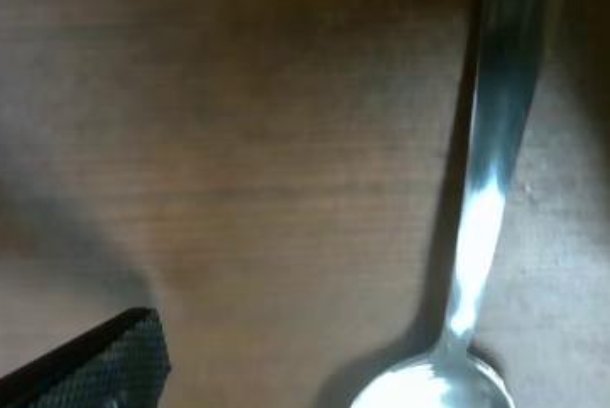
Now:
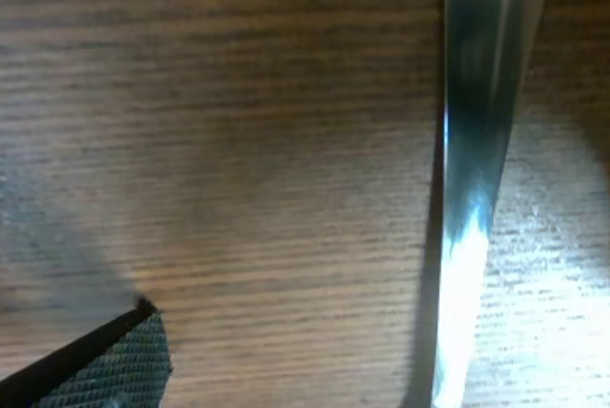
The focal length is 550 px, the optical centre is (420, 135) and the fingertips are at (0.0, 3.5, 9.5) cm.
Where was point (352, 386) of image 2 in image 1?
[360, 307]
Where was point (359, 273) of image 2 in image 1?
[373, 184]
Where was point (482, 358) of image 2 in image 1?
[497, 283]
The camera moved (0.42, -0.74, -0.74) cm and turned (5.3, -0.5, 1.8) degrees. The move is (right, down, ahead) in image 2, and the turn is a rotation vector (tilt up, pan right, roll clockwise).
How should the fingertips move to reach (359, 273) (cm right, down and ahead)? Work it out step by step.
Same point in image 1: (373, 184)
Lens distortion: small
Corrected for the turn = (373, 184) rotated by (-5.3, 0.5, -1.8) degrees = (380, 237)
Parallax in y = 237 - 273 = -36 px
Pixels from centre = 237 - 135 = 102 px
Depth = (focal length · move down - pixels from centre · move ahead) / parallax = (550 · (-0.74) - 102 · (-0.74)) / (-36) = (-407 - (-75.48)) / (-36) = -331.52 / (-36) = 9.2 cm
Right of the camera = (x - centre x) · depth / focal length = (359 - 420) · 9.2 / 550 = -1.0 cm
Down from the camera = (y - centre y) · depth / focal length = (273 - 135) · 9.2 / 550 = 2.3 cm
Offset = (right, down, depth) - fingertips = (-1.0, 2.3, 9.2) - (0.0, 3.5, 9.5) = (-1.0, -1.2, -0.3) cm
Between the fingers? maybe
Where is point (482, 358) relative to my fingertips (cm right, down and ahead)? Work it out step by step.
Same point in image 1: (497, 283)
Lens distortion: small
Corrected for the turn = (497, 283) rotated by (-5.3, 0.5, -1.8) degrees = (510, 337)
Parallax in x = 510 - 482 = 28 px
Pixels from centre = 510 - 420 = 90 px
Depth = (focal length · move right - pixels from centre · move ahead) / parallax = (550 · 0.42 - 90 · (-0.74)) / 28 = (231 - (-66.6)) / 28 = 297.6 / 28 = 10.6 cm
Right of the camera = (x - centre x) · depth / focal length = (482 - 420) · 10.6 / 550 = 1.2 cm
Down from the camera = (y - centre y) · depth / focal length = (358 - 135) · 10.6 / 550 = 4.3 cm
Offset = (right, down, depth) - fingertips = (1.2, 4.3, 10.6) - (0.0, 3.5, 9.5) = (1.2, 0.8, 1.1) cm
Between the fingers? maybe
